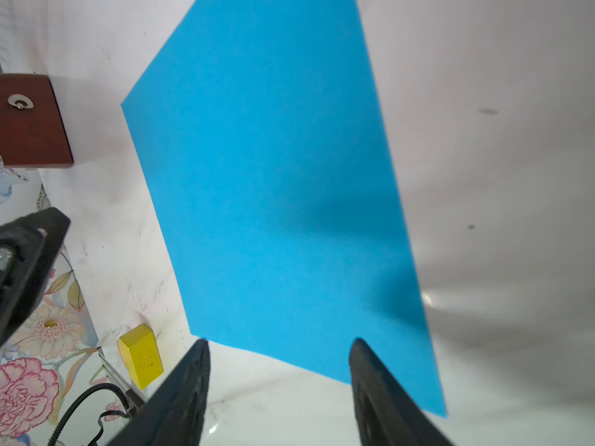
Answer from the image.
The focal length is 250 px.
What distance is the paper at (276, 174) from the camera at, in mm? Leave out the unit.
121
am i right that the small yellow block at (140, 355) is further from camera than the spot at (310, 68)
Yes.
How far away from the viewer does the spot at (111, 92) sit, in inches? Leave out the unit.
7.7
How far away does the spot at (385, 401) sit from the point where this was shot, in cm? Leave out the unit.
6.9
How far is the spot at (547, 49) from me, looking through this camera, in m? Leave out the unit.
0.064
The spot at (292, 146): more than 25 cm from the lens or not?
No.
